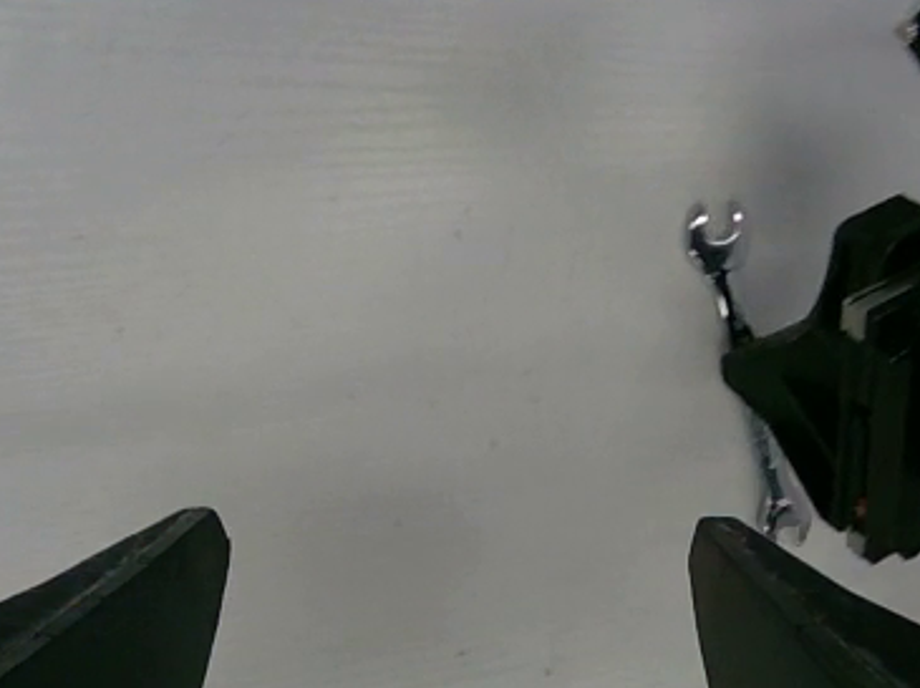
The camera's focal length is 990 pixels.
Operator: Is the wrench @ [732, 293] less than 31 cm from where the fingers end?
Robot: yes
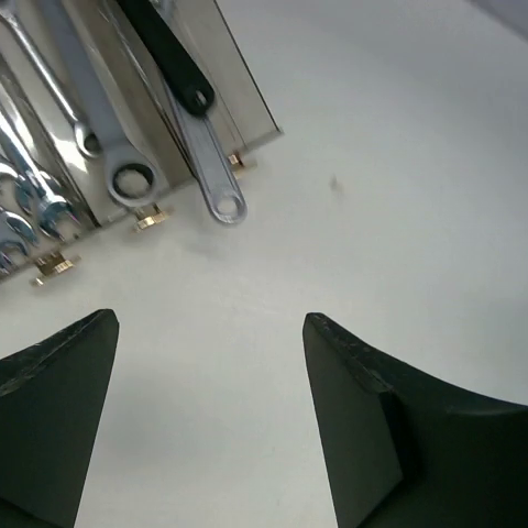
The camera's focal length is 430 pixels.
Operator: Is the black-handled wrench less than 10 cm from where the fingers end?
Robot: no
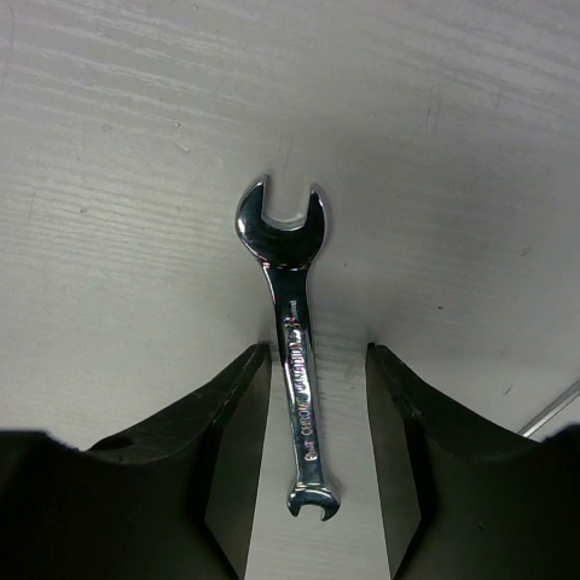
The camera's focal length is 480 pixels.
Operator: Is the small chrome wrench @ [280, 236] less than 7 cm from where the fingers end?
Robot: yes
